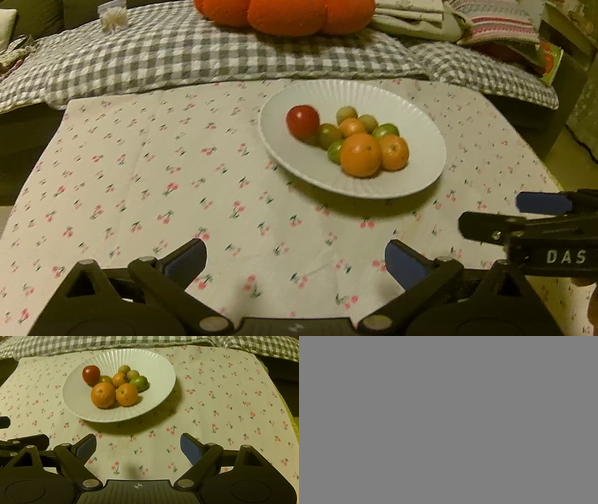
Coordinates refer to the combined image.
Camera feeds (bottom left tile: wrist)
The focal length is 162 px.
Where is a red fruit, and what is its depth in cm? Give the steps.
Position in the image: (91, 374)
Endpoints: (91, 365), (91, 386)
Size in pixels = 386 - 365 = 21 px
Actual size: about 4.2 cm
Depth = focal length * actual size / size in pixels = 162 * 4.2 / 21 = 32.4 cm
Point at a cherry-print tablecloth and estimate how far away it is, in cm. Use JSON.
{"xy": [225, 403], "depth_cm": 26.8}
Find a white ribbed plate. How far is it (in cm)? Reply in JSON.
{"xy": [156, 369], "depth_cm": 31.7}
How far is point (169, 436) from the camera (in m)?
0.235
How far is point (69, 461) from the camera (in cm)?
7.2
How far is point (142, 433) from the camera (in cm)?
24.3
